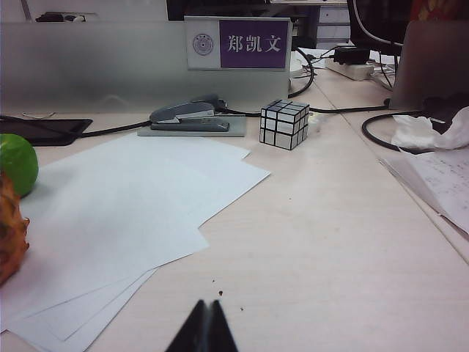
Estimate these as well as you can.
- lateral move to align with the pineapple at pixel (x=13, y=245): left: 19 centimetres
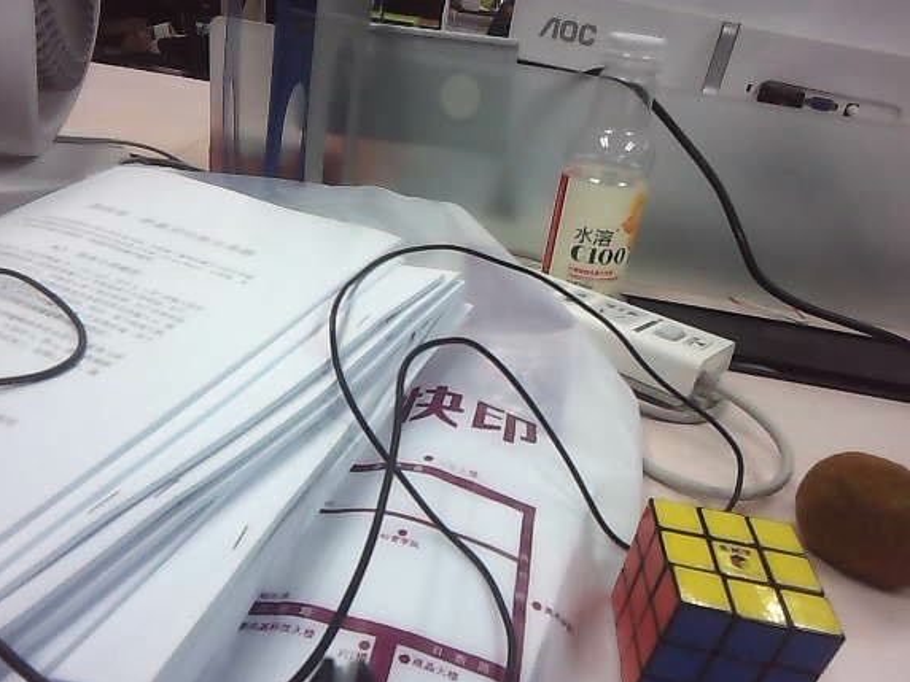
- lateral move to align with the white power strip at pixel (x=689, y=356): right: 17 centimetres
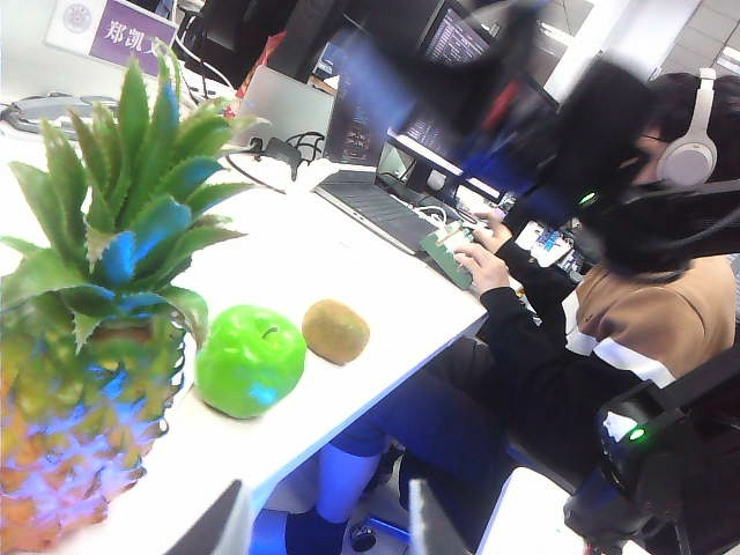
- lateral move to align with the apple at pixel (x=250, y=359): left: 8 centimetres
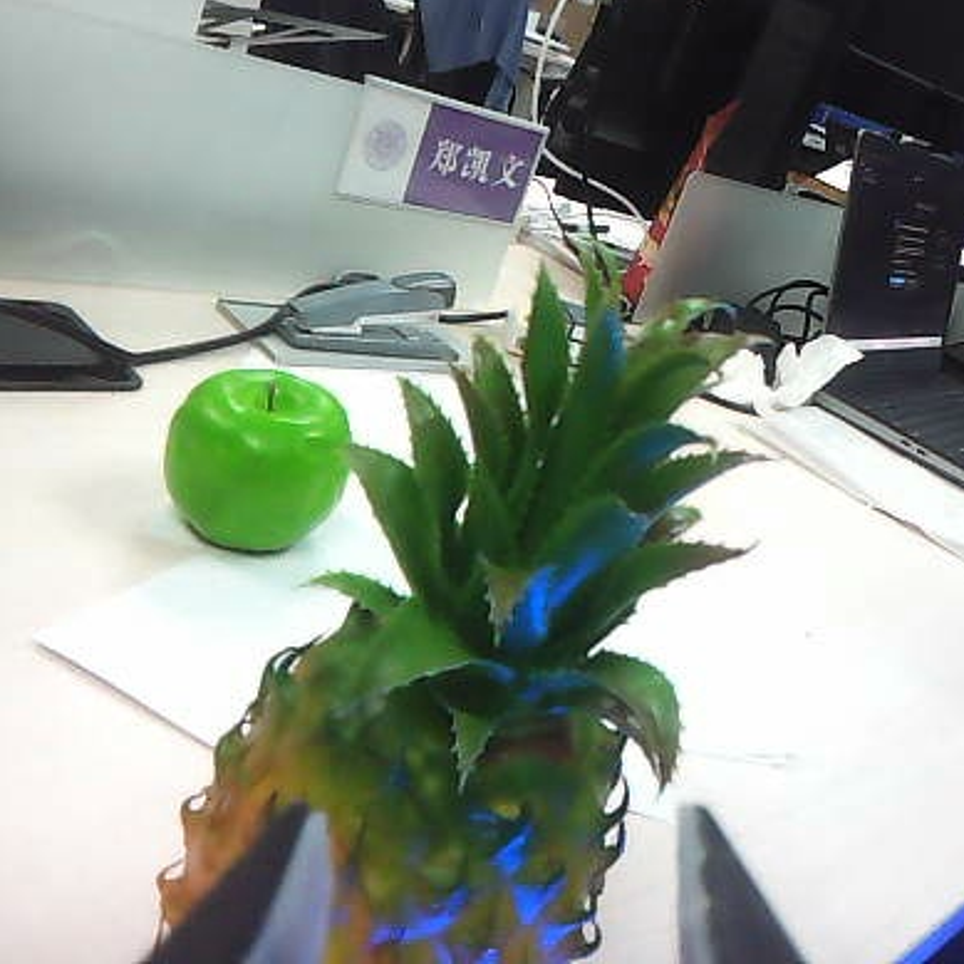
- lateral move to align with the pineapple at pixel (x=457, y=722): left: 2 centimetres
